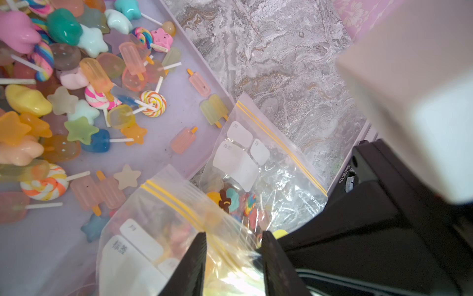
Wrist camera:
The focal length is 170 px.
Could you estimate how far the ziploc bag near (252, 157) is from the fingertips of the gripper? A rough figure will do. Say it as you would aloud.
ninety-five millimetres

